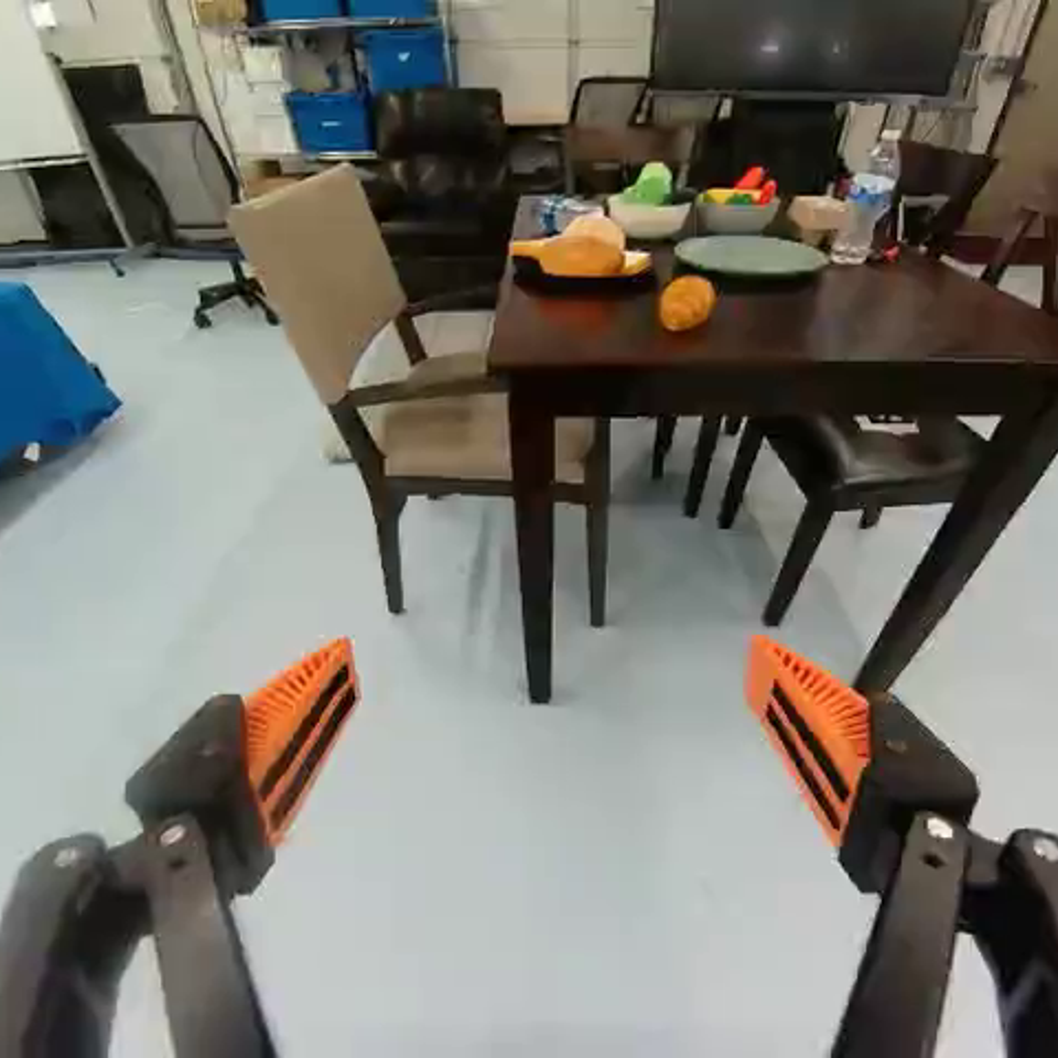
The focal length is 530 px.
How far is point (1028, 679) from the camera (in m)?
1.067
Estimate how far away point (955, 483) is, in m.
0.946
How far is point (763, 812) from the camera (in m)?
0.877
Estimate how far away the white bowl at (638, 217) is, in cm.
101.1
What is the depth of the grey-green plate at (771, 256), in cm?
92.0
